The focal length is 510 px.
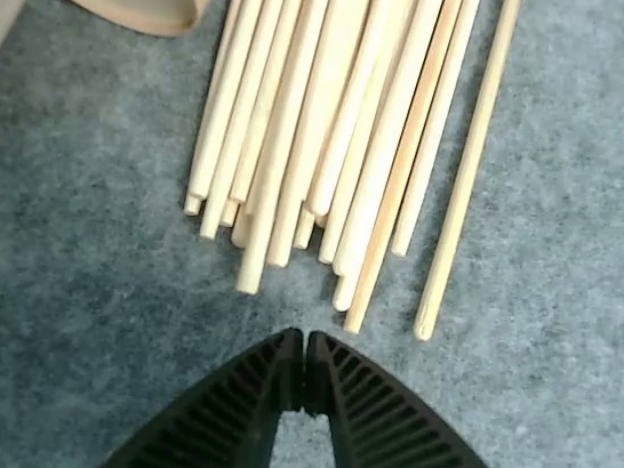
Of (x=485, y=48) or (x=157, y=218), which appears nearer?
(x=157, y=218)

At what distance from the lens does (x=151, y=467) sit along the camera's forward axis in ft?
0.268

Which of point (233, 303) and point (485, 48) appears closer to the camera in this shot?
point (233, 303)

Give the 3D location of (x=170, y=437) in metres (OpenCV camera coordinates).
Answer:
(-0.024, 0.035, 0.088)

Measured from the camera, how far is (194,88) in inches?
6.28

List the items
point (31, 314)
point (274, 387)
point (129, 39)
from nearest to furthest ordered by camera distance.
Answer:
point (274, 387) → point (31, 314) → point (129, 39)

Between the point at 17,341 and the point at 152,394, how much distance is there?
37 millimetres

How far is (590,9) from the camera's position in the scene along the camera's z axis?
187mm

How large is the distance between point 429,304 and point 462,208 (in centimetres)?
3.2

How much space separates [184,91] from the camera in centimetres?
15.9

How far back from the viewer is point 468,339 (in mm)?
150

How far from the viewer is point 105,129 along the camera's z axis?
0.153 m

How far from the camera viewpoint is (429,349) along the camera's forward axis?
14.8 centimetres

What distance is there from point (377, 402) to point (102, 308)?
81 mm

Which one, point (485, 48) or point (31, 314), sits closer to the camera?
point (31, 314)

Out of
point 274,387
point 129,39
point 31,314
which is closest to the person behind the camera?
point 274,387

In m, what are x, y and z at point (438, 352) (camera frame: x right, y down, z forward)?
(0.037, 0.034, 0.148)

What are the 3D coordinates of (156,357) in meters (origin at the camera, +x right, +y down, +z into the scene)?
(-0.041, 0.033, 0.138)

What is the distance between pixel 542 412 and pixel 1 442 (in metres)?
0.144

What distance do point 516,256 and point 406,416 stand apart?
8.3cm

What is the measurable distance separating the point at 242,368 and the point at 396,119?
0.089 meters

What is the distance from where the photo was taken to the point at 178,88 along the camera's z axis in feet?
0.521

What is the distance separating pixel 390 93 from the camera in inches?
6.30
